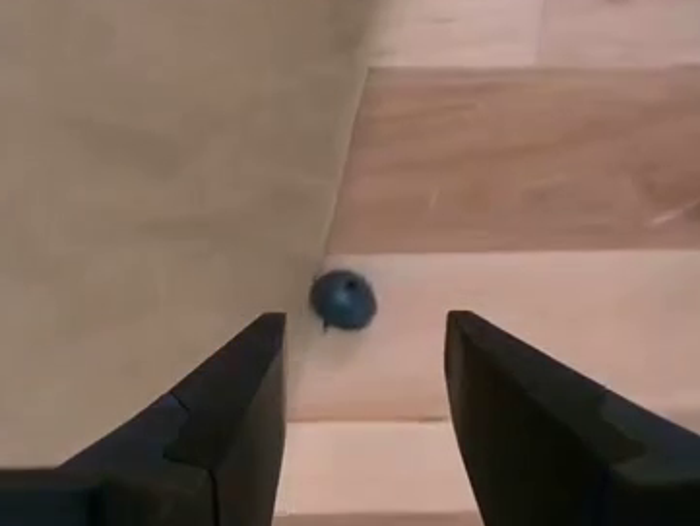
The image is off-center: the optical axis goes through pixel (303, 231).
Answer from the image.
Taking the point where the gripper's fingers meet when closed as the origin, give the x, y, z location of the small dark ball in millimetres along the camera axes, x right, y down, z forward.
(-4, -3, 39)

